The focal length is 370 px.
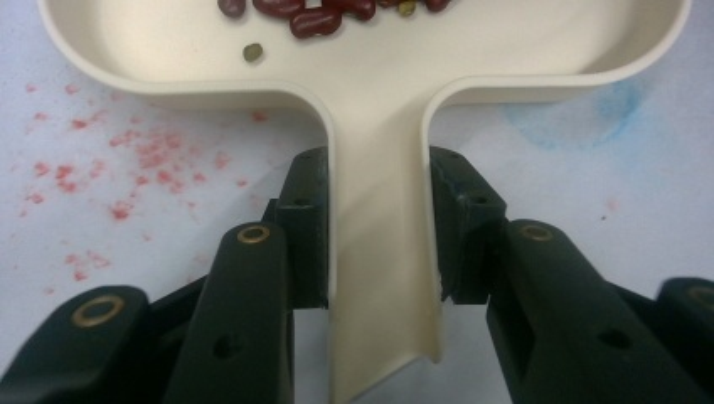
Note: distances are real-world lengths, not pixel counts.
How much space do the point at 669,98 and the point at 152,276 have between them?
17.1 cm

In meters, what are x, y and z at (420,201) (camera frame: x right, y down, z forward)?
(0.015, 0.000, 0.089)

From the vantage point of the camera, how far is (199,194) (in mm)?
111

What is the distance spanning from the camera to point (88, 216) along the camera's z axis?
11.0 cm

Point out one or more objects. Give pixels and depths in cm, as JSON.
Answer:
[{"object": "dustpan", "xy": [379, 108], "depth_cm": 10.0}]

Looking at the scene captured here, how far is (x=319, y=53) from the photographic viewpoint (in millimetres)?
102

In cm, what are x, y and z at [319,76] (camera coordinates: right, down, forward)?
(-1.1, -3.5, 10.2)

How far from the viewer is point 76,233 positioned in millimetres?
109

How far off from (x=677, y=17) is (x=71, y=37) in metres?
0.147

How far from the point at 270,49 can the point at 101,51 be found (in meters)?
0.043

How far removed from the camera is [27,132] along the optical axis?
11.2 centimetres

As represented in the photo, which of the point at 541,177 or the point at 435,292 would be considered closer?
the point at 435,292

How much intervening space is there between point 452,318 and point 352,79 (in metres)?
0.074

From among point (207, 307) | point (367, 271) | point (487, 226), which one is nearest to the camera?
point (207, 307)

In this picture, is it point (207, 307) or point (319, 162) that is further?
point (319, 162)

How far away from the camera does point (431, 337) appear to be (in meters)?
0.086

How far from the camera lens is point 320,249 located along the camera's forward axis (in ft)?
0.209

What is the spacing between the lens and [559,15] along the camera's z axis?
0.103 meters
